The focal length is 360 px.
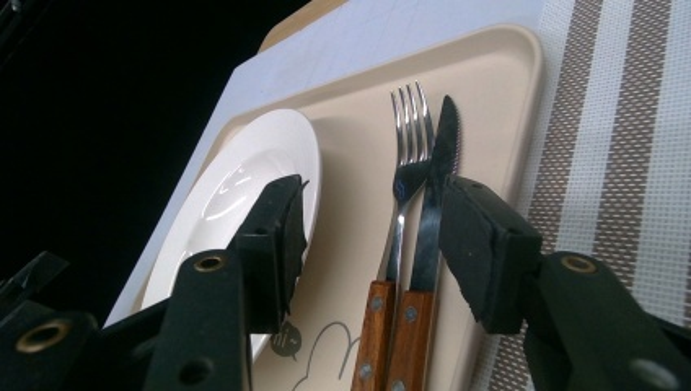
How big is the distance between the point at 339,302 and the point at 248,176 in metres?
0.149

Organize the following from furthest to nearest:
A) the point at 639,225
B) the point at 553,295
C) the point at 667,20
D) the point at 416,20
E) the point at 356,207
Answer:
the point at 416,20 → the point at 356,207 → the point at 667,20 → the point at 639,225 → the point at 553,295

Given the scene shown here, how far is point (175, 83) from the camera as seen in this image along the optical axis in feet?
3.385

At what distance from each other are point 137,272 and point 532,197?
49.2 centimetres

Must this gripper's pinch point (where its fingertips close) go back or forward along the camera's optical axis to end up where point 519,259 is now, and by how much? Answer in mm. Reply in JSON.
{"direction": "back", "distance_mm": 42}

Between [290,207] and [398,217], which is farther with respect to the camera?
[398,217]

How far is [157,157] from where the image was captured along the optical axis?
1017 millimetres

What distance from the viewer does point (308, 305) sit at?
0.197m

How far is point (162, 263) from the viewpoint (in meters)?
0.290

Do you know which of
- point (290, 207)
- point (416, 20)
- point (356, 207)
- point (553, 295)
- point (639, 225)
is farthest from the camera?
point (416, 20)

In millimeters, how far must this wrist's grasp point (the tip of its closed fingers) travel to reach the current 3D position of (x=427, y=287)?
50

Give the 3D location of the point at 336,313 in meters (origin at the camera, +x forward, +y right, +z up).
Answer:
(0.179, -0.004, -0.060)

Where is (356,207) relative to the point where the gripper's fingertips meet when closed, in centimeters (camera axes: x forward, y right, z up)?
(9.1, -0.2, -0.1)

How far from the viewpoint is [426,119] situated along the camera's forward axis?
0.189 metres

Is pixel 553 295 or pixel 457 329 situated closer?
pixel 553 295

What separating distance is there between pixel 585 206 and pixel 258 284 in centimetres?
11.4

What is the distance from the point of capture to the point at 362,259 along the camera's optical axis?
0.182 metres

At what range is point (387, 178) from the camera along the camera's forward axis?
0.196m

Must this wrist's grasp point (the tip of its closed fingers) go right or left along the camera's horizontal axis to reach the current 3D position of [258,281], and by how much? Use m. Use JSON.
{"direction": "left", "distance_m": 0.027}

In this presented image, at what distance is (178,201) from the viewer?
48.0 cm

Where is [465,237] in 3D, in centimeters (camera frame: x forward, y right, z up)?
(8.7, 3.0, -1.0)

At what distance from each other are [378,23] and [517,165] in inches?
8.07

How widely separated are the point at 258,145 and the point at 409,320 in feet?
0.605

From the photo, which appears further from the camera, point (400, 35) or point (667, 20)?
point (400, 35)

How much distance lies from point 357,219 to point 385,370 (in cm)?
8.2

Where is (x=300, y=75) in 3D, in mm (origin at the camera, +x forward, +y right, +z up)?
(361, -45, 122)

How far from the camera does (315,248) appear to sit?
0.215 meters
